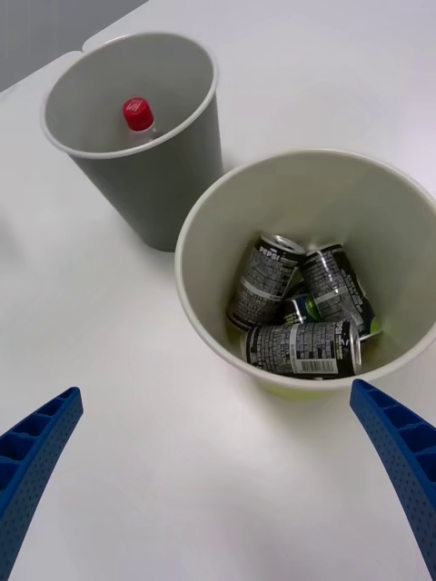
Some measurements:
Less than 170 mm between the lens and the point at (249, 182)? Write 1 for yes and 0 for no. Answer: 0
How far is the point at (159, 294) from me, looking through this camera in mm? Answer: About 535 mm from the camera.
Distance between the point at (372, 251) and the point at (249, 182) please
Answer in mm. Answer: ~143 mm
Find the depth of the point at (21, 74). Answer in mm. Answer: It's 846 mm away.
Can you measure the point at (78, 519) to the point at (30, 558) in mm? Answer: About 62 mm.
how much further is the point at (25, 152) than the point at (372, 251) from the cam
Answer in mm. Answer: The point at (25, 152) is 372 mm farther back.
